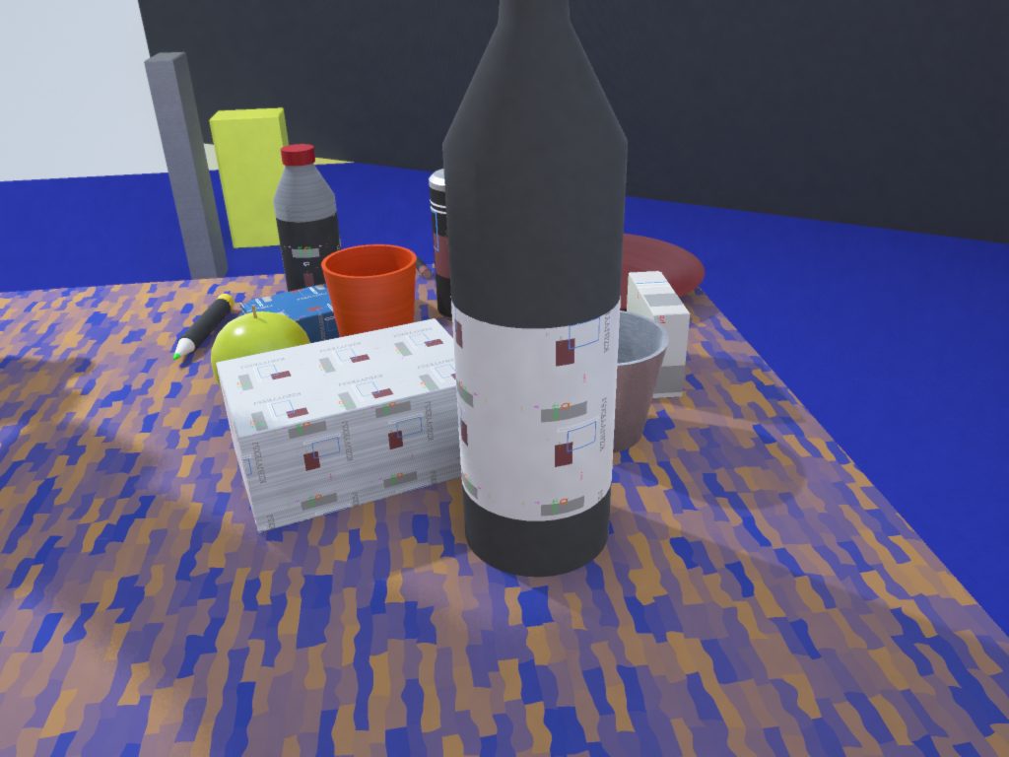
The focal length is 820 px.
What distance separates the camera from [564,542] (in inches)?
17.88

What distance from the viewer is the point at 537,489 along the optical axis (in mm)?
434

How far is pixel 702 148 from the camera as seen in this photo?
3967 mm

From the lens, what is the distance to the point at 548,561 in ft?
1.503

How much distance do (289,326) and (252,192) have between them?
320.5cm

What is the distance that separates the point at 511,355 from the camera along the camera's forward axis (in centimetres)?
39.8

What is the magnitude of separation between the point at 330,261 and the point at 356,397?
0.178 metres

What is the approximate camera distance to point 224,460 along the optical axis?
57.3cm

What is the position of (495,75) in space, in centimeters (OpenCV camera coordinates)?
(-0.4, -13.2, 35.7)

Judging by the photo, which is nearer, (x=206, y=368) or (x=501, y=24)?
(x=501, y=24)

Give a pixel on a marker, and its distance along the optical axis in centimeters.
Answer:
(204, 325), 73.9 centimeters

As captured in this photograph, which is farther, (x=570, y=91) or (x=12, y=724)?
(x=12, y=724)

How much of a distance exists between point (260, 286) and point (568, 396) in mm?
543

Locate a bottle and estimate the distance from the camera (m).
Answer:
(304, 218), 0.753 m

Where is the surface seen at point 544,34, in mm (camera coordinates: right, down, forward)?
(17, -148, 351)

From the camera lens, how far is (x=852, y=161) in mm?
3667

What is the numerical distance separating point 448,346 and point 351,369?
69 mm

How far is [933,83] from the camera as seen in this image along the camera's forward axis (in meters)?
3.390

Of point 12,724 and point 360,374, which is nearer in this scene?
point 12,724
